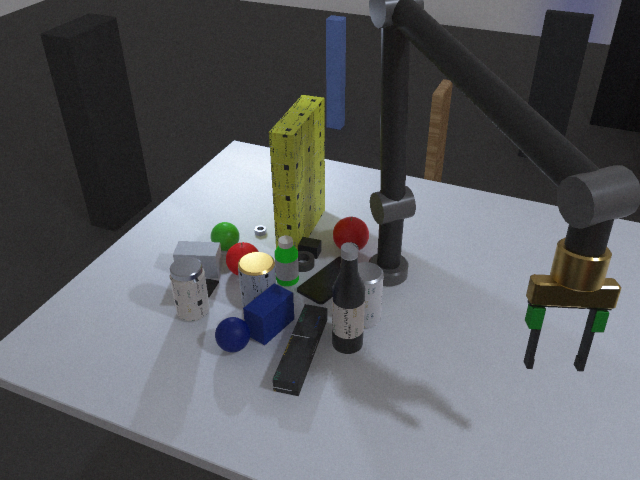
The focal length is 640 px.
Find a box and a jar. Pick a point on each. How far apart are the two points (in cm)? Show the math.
Box: pixel (269, 313), depth ≈ 120.8 cm
Jar: pixel (189, 288), depth ≈ 123.7 cm
Gap in the image plane ≈ 16.4 cm
Depth gap = 123.7 − 120.8 = 2.9 cm
Straight-line distance = √(gap in the image plane² + depth gap²) = √(16.4² + 2.9²) = 16.7 cm
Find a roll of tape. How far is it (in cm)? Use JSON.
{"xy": [307, 258], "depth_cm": 144.4}
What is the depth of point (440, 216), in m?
1.59
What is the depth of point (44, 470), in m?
1.99
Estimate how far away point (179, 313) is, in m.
1.28
